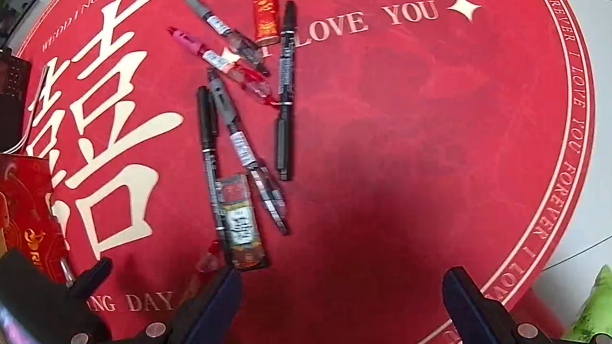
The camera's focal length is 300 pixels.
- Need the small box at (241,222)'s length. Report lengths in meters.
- Around 0.067 m long.
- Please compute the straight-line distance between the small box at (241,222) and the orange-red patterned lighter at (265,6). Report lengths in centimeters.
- Roughly 16.7 cm.
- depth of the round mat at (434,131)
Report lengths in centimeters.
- Estimated at 19.5 cm.
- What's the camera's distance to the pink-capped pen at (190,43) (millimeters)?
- Its depth is about 205 mm.
